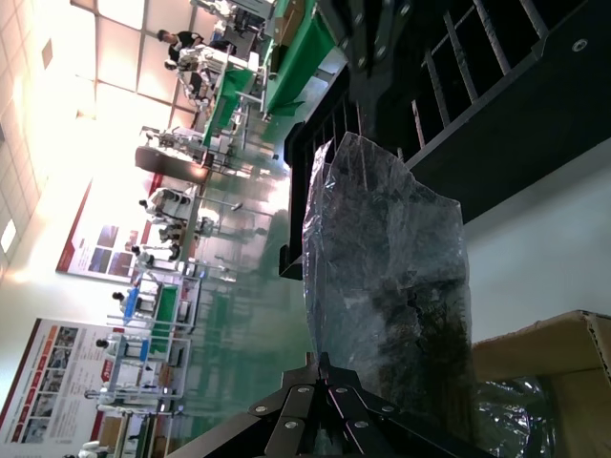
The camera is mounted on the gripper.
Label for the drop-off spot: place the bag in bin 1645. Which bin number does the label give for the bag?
Bin 1645
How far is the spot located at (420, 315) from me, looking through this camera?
~0.19 meters
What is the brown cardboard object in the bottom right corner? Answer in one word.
Box
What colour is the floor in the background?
The floor is green.
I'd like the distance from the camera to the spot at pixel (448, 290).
~0.19 meters
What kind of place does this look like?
It looks like a large indoor robotics workspace or lab with several workstations.
